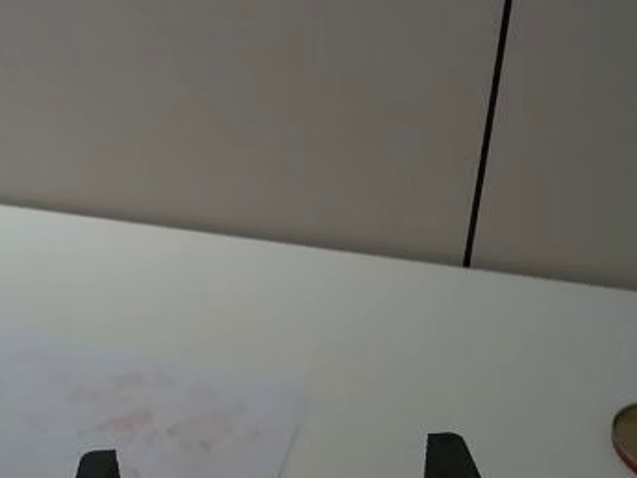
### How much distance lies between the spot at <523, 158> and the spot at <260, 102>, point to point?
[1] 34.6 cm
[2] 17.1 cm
2

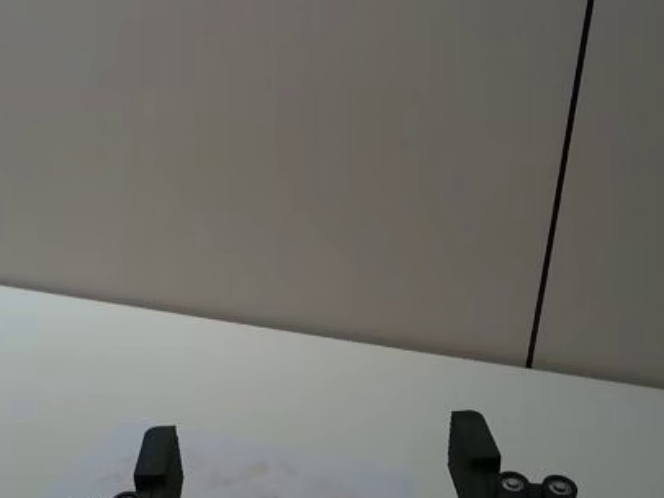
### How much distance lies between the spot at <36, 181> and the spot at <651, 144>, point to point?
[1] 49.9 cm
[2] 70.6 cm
1

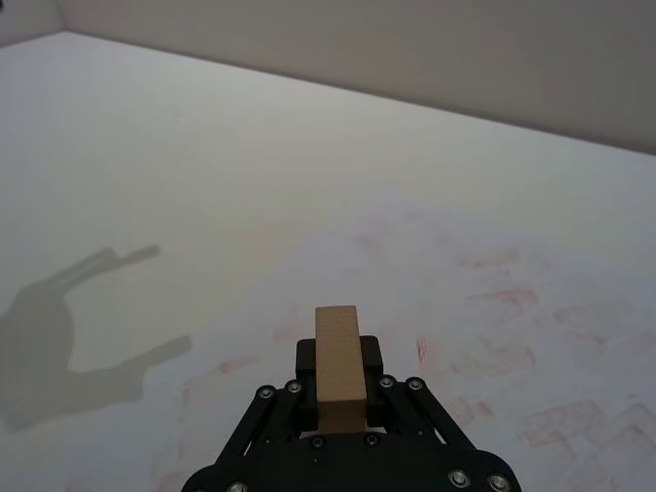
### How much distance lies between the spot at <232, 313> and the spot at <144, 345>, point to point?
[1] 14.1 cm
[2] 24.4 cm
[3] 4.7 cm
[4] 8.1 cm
3

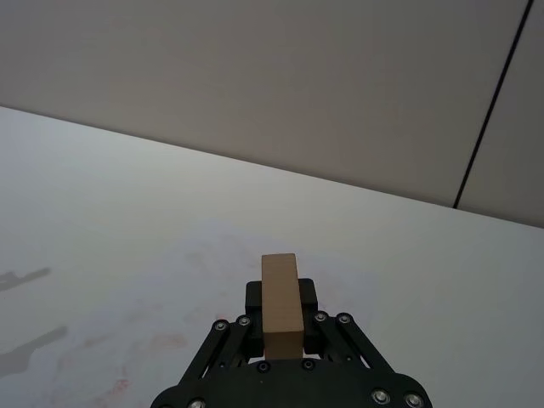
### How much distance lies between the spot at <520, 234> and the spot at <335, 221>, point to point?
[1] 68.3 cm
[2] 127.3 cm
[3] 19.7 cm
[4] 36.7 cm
3

